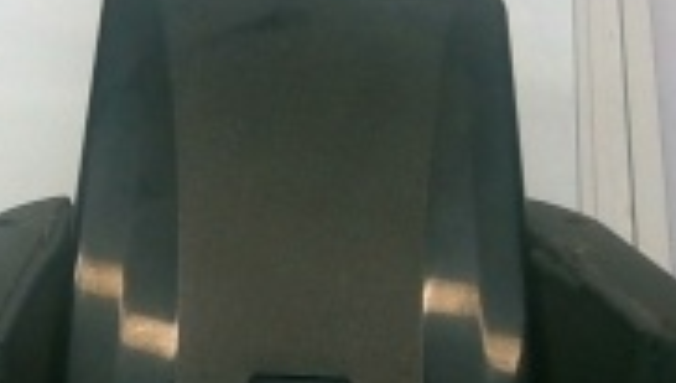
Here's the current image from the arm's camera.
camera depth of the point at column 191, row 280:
8 cm
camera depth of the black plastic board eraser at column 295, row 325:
8 cm
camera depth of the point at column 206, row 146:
8 cm
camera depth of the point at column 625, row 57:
20 cm
